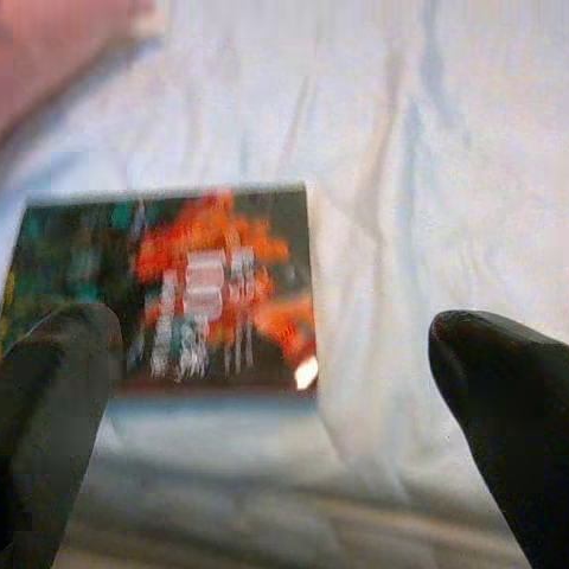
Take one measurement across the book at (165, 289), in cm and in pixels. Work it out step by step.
Physical size: about 19.0 cm
Opposite edges: (5, 289), (311, 289)
Size in pixels = 311 - 5 = 306 px
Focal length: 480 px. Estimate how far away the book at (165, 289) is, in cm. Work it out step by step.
Depth = focal length * physical size / size in pixels = 480 * 19.0 / 306 = 29.8 cm
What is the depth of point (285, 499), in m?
0.298
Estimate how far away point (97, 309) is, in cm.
9.7
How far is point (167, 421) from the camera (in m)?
0.286
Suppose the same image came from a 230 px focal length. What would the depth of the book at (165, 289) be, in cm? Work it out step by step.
Depth = focal length * physical size / size in pixels = 230 * 19.0 / 306 = 14.3 cm
